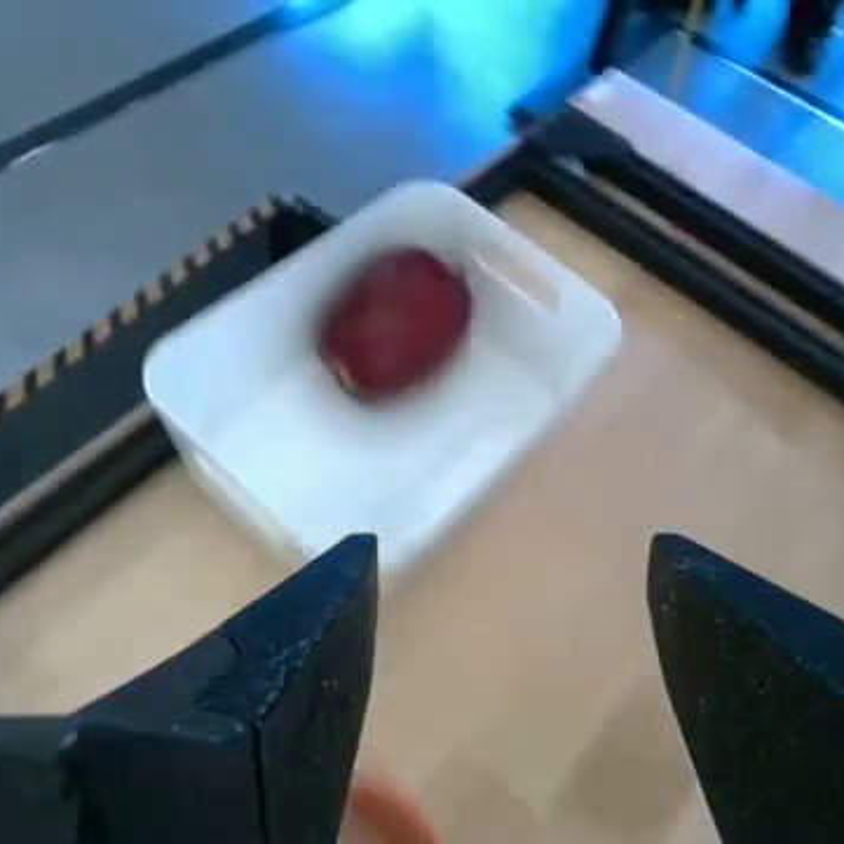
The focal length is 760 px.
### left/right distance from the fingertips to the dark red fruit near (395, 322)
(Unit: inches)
Approximately 1.3 in to the left.

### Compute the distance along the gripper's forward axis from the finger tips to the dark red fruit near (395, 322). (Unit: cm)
Something like 28.2 cm.

